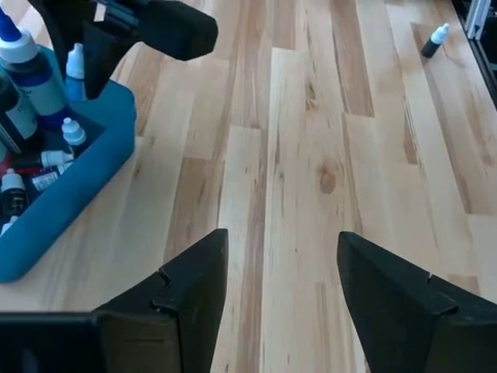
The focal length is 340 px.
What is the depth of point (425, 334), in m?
0.06
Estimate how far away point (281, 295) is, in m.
0.30
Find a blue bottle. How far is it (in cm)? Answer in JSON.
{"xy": [25, 63], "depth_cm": 27.4}
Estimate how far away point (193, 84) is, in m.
0.41
